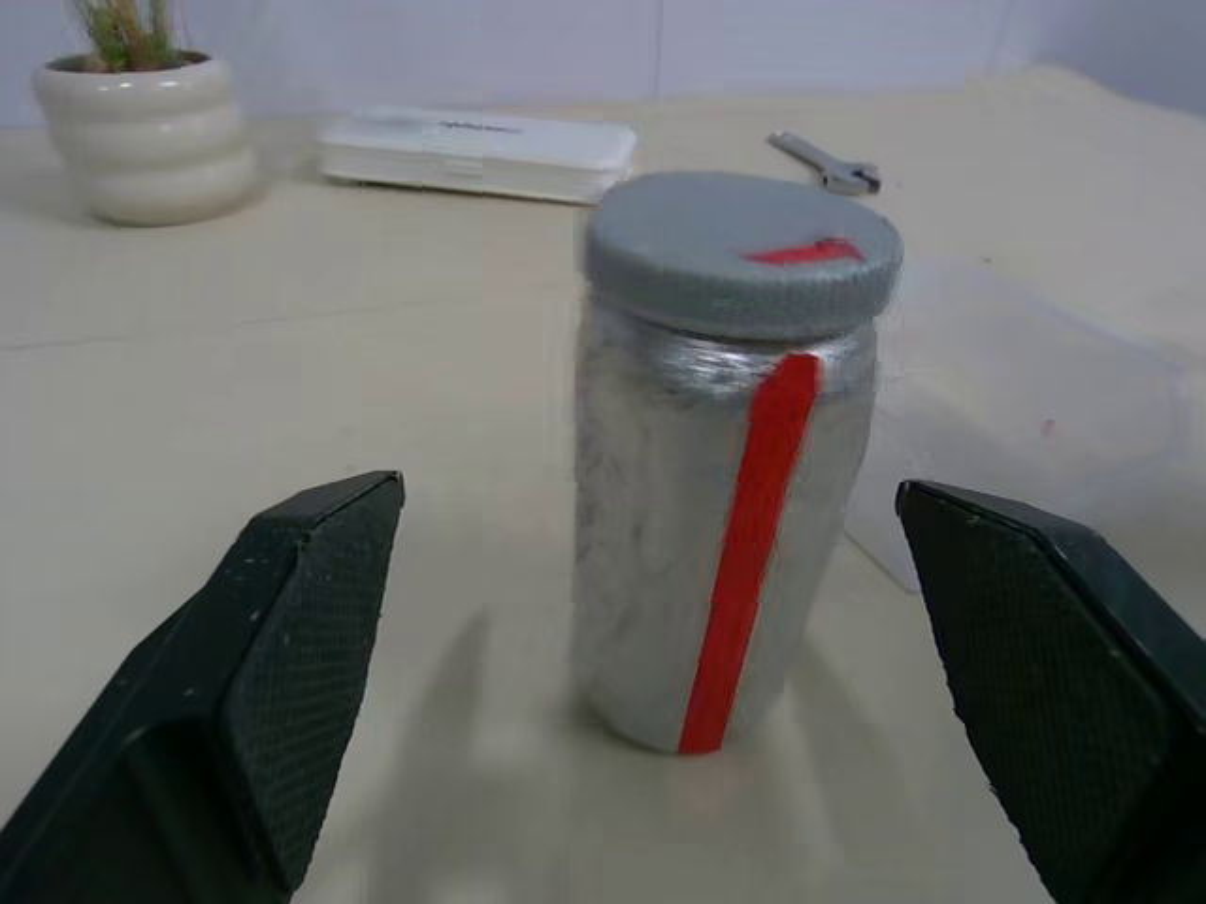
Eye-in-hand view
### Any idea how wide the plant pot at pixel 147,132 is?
Roughly 0.088 metres.

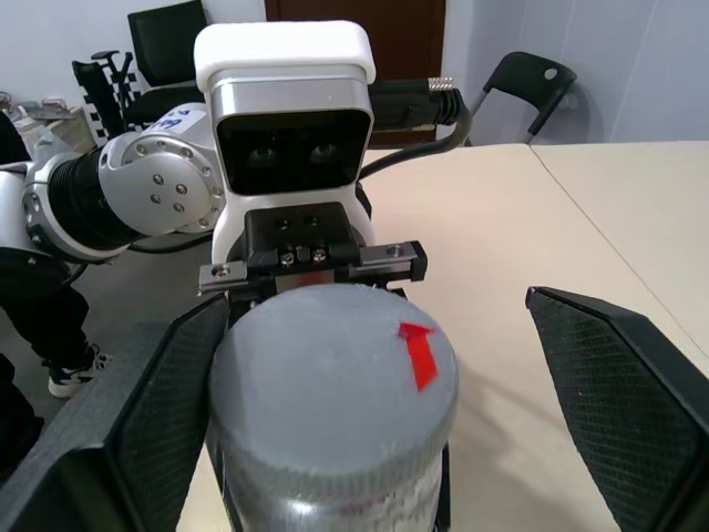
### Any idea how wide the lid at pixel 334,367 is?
Roughly 0.046 metres.

